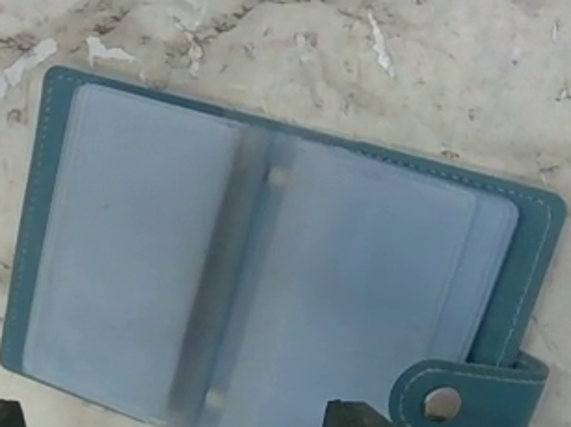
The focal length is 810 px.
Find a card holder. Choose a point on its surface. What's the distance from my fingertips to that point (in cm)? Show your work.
Where the fingertips would meet: pixel (175, 418), depth ≈ 14.9 cm
Card holder: pixel (268, 266), depth ≈ 23.4 cm
Ahead = object depth - fingertip depth = 23.4 - 14.9 = 8.5 cm
Right of the fingertips ≈ 2.3 cm
Down from the fingertips ≈ -3.4 cm
Total distance = √(ahead² + right² + down²) = √(8.5² + 2.3² + (-3.4)²) = 9.4 cm
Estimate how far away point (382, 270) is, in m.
0.219
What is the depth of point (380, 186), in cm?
21.7
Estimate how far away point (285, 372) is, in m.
0.235
